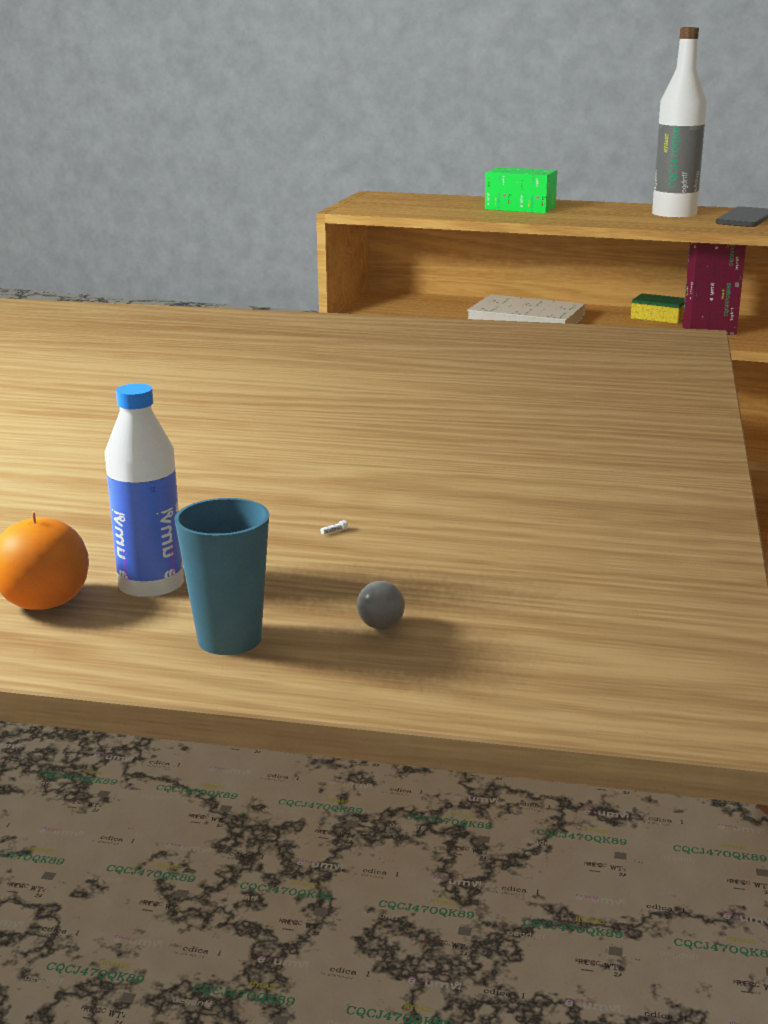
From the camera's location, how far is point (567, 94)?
13.651 ft

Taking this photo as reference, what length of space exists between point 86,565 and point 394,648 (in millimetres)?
276

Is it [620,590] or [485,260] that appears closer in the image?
[620,590]

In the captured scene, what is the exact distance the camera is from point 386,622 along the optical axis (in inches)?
41.13

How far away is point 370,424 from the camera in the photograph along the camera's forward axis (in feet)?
5.023

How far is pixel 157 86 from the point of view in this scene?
14.973ft

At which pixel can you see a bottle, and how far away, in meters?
(143, 497), 1.083 meters

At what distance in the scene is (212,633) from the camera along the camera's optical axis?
1.016m

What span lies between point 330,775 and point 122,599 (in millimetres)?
983

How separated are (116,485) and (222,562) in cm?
15.7

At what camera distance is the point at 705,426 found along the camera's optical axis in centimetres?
151.6

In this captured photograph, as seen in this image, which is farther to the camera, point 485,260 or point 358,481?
point 485,260

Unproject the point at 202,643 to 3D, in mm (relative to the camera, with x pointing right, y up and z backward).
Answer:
(-145, -105, -1029)

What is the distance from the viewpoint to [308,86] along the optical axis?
4403mm

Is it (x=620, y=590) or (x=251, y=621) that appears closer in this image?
(x=251, y=621)

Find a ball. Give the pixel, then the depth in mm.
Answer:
(380,605), 1039 mm

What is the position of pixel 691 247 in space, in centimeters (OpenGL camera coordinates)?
(51.9, 44.6, -216.8)

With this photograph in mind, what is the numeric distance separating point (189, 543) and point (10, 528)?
19.2 centimetres

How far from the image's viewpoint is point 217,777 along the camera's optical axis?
79.65 inches
